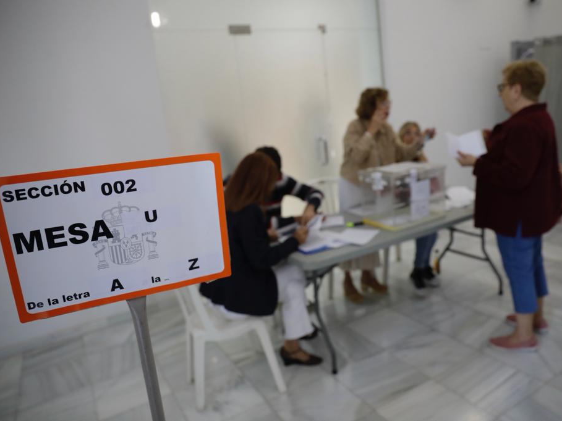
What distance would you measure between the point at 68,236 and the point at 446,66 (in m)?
4.53

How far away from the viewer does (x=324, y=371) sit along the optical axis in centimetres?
247

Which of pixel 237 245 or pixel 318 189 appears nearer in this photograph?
pixel 237 245

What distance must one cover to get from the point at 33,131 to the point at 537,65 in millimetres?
3024

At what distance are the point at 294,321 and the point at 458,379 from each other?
92 centimetres

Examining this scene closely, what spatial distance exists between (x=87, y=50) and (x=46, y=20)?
0.28m

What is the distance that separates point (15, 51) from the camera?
276 cm

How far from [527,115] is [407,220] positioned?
869 millimetres

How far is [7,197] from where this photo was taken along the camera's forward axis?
0.89 m

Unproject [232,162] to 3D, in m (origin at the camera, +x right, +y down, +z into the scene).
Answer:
(-0.40, -0.40, 3.60)

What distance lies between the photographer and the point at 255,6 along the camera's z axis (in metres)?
3.51

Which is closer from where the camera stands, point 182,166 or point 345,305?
point 182,166

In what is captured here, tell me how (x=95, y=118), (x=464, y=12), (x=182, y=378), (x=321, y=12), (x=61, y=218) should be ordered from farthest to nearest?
1. (x=464, y=12)
2. (x=321, y=12)
3. (x=95, y=118)
4. (x=182, y=378)
5. (x=61, y=218)

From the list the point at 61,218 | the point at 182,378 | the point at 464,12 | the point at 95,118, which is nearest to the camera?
the point at 61,218

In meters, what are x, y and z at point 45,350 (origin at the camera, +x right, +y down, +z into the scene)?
(-1.66, 0.99, 3.09)

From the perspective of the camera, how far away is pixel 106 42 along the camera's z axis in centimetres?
298

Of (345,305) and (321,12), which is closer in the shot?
(345,305)

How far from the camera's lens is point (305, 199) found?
3.07m

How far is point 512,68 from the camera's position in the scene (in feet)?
7.06

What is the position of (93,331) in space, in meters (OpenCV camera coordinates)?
(-1.41, 0.91, 3.27)

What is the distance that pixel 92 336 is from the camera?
126 inches

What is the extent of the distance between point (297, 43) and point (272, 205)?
1.59 m

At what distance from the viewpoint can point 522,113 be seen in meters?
2.13
